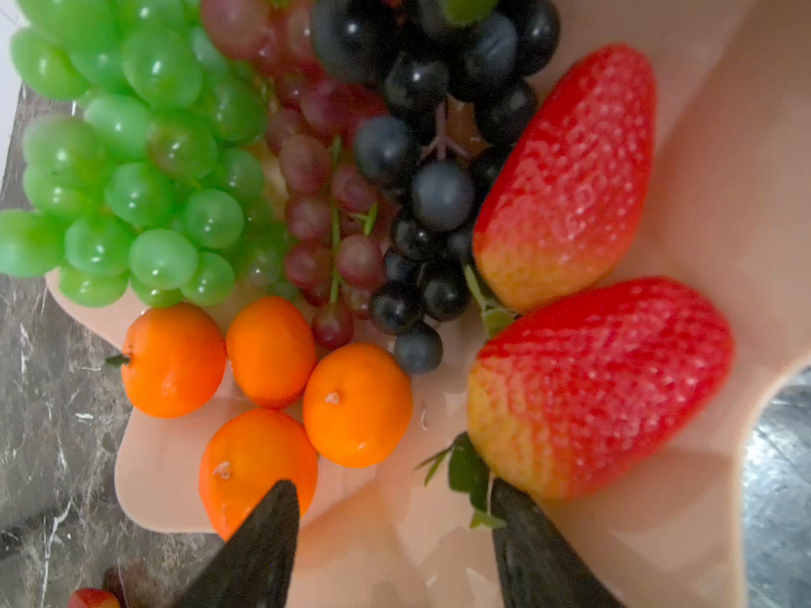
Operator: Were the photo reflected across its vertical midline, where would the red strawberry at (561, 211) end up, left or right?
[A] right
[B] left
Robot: [B] left
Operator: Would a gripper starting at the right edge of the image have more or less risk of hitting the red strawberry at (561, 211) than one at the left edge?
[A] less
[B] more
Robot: [B] more
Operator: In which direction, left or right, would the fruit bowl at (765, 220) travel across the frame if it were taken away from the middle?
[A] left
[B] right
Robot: [B] right
